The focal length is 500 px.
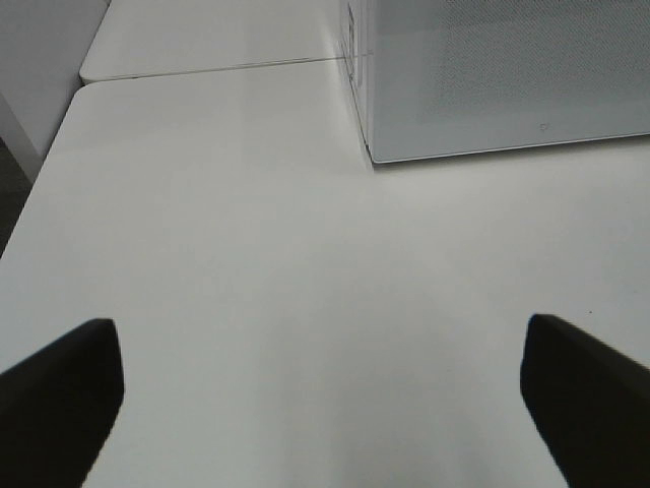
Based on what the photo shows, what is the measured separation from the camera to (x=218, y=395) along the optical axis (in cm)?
37.5

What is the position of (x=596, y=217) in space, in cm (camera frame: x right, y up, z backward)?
(25.5, 0.4, -47.1)

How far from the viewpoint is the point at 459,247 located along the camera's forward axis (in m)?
0.457

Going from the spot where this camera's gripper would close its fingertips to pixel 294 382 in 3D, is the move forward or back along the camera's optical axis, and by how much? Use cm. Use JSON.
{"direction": "forward", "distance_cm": 25.8}

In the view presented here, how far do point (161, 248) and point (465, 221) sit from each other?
0.953 ft

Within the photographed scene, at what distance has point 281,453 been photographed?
0.344m

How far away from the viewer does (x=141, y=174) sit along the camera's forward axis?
55.6cm

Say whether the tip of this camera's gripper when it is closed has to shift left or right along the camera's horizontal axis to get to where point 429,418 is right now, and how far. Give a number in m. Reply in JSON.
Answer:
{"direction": "right", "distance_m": 0.074}

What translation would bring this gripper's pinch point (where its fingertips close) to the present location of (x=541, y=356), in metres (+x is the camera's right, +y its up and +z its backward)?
(0.049, 0.002, 0.008)

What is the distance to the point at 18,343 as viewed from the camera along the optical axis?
1.372 feet

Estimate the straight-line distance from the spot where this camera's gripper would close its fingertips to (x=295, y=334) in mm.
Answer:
293

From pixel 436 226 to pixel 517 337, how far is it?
5.02 inches

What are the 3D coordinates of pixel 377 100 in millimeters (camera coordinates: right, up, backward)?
(50, 113, -465)

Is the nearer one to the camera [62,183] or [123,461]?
[123,461]

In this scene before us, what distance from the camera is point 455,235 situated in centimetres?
46.7

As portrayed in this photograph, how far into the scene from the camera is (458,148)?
0.517 metres

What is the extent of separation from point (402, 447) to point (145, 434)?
0.181 metres

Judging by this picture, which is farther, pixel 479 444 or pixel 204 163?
pixel 204 163

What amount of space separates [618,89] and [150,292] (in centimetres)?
47.4

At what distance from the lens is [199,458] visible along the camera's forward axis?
1.135 feet

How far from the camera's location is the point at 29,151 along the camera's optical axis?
58.5 cm

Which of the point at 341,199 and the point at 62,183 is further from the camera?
the point at 62,183

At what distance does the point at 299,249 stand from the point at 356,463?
0.193 m

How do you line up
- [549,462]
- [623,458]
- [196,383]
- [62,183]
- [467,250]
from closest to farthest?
[623,458]
[549,462]
[196,383]
[467,250]
[62,183]

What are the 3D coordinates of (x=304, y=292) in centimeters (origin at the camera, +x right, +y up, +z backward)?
(-1.6, -6.1, -43.4)

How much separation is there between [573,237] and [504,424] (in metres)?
0.193

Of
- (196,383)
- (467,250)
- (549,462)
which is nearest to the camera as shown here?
(549,462)
